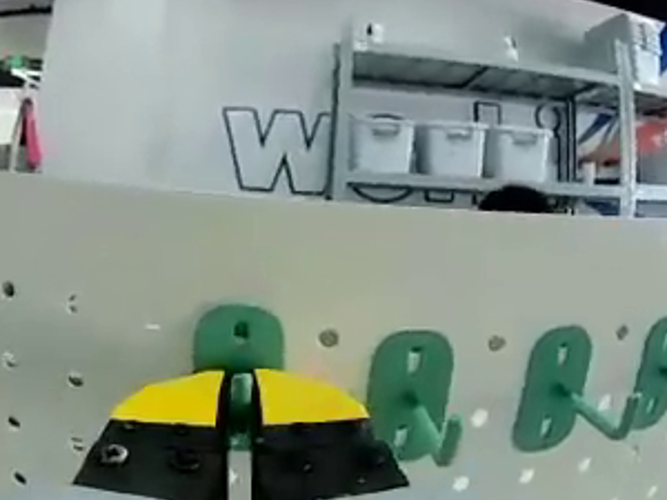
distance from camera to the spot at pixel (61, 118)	2.2 metres
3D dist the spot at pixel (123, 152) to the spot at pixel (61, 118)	0.4 metres
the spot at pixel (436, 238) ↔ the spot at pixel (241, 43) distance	2.6 metres
